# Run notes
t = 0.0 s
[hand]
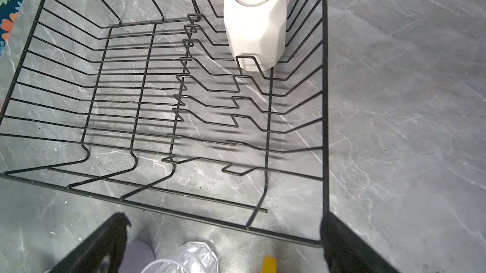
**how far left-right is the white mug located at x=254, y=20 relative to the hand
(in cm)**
right 3.8 cm

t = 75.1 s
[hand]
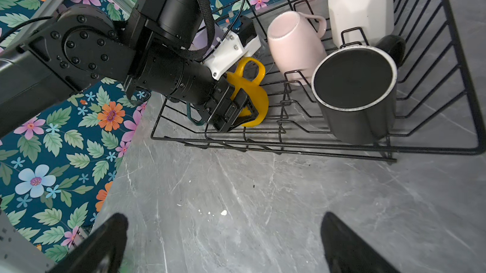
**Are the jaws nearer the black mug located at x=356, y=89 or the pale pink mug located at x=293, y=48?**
the black mug

